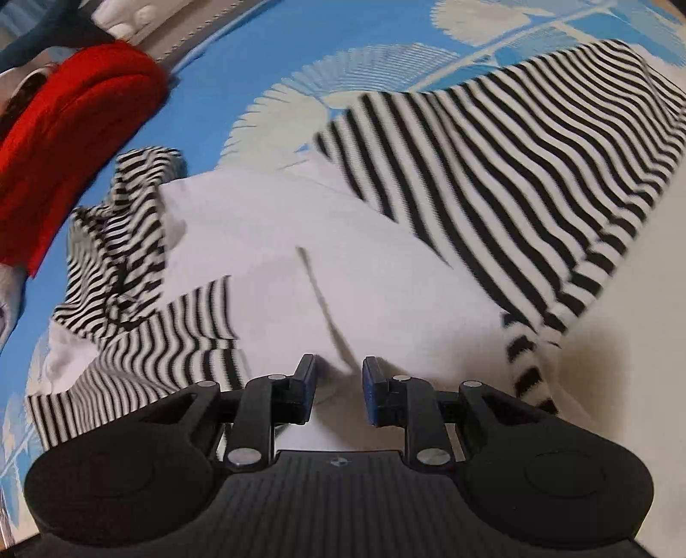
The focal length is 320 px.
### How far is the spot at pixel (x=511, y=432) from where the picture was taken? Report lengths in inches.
Depth: 2.4 inches.

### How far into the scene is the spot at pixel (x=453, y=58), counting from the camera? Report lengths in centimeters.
Close to 23.5 centimeters.

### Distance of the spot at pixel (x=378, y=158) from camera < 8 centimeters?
no

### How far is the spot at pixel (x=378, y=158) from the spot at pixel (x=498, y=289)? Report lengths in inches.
4.4 inches or so.

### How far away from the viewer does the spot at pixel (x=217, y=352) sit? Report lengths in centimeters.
Somewhere near 19.2 centimeters.

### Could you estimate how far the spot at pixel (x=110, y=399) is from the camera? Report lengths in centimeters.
I'd estimate 22.4 centimeters.

